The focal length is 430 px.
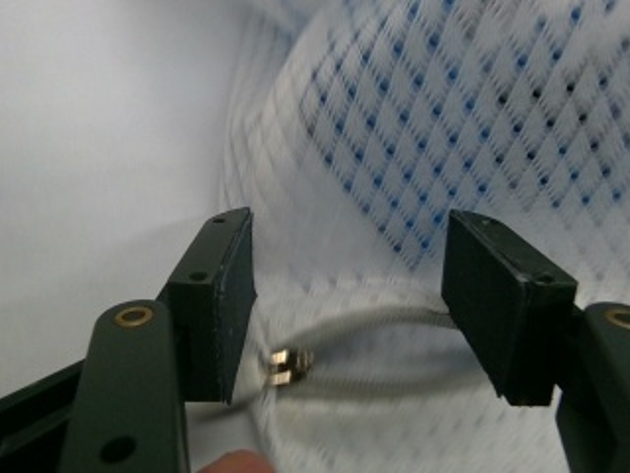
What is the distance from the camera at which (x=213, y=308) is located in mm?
75

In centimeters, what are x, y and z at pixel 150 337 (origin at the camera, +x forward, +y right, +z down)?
(6.5, -2.5, 1.6)

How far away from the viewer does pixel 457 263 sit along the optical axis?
0.102m

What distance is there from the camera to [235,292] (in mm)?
87

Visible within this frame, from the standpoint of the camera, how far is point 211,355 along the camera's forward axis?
77mm

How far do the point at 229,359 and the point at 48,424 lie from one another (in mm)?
31

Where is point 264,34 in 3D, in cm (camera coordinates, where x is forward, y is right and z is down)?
(16.9, -2.0, -8.1)

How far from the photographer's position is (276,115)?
15.8cm

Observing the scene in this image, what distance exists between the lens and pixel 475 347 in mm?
91

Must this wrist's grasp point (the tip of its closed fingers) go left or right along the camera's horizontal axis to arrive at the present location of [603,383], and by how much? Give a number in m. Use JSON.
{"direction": "right", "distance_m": 0.033}

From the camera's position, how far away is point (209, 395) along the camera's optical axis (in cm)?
7.9

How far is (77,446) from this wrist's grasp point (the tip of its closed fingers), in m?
0.076

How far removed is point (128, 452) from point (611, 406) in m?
0.063

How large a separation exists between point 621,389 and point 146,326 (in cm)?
6.9

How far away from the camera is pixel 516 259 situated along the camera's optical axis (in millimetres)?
83

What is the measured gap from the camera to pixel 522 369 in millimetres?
78

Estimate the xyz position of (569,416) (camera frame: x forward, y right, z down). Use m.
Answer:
(0.071, 0.042, 0.030)
